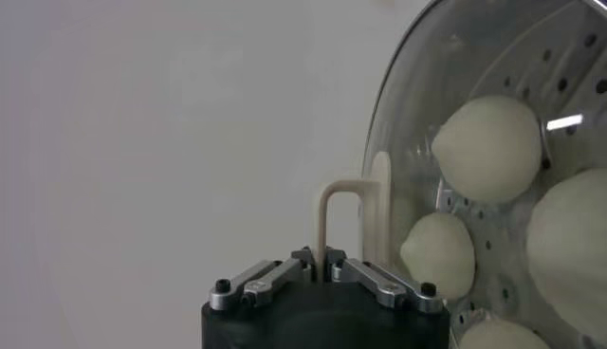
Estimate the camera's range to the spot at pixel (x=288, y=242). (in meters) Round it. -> about 0.50 meters
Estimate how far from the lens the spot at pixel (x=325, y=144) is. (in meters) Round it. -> about 0.51 meters
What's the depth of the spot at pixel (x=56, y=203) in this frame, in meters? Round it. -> about 0.49 meters
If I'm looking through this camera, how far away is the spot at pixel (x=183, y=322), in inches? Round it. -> about 19 inches
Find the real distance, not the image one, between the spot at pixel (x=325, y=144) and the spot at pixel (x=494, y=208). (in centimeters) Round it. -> about 31 centimeters
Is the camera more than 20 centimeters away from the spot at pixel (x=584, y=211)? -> no
